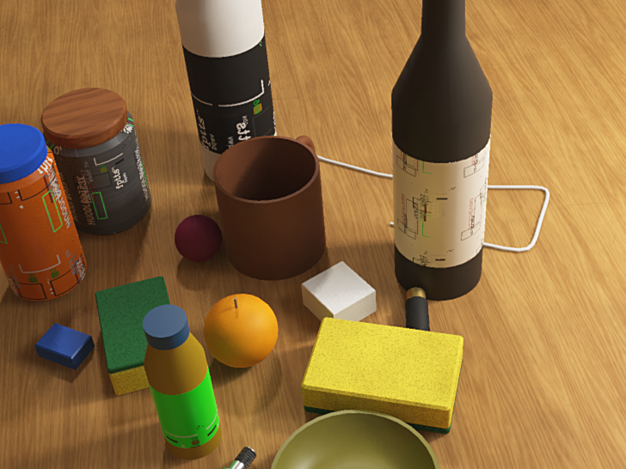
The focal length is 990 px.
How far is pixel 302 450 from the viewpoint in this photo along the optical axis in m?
0.726

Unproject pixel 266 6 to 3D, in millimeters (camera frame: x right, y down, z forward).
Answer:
(-58, -284, 1230)

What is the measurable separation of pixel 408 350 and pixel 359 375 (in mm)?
45

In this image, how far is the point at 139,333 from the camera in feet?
2.606

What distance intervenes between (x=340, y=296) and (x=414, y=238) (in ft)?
0.257

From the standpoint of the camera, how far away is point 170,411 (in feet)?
2.306

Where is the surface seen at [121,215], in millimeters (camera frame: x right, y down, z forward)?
(-177, -18, 918)

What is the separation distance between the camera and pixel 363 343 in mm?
773

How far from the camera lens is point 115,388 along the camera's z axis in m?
0.785

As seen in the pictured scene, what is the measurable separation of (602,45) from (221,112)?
0.466m

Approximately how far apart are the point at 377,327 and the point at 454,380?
7.8 cm

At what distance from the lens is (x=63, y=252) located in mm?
848

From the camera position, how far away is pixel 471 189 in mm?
768

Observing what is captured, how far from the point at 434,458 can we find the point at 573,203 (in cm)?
32.9

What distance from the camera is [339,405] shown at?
0.750m

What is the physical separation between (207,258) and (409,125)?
0.248 m

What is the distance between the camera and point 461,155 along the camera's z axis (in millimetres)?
739

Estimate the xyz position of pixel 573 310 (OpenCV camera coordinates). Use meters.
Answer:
(0.217, 0.063, 0.825)
